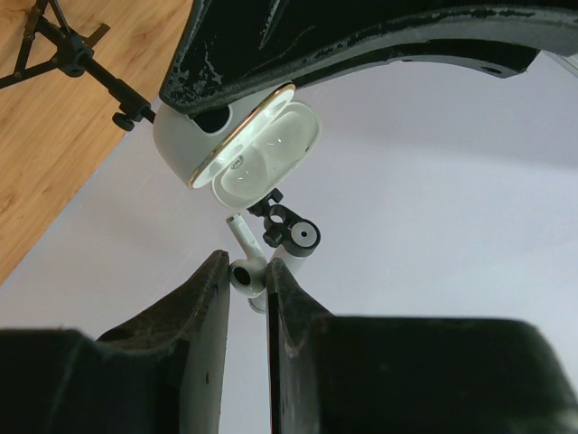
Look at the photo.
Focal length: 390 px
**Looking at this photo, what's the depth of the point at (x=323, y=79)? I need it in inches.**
about 5.9 in

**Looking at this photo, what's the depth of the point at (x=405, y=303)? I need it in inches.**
about 28.2 in

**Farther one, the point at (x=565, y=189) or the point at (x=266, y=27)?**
the point at (x=565, y=189)

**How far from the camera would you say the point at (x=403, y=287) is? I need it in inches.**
about 28.3 in

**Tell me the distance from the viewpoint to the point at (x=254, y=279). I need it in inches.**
about 5.6 in

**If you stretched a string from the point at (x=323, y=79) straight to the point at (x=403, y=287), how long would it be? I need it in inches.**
about 24.7 in

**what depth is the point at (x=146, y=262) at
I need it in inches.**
about 27.3 in

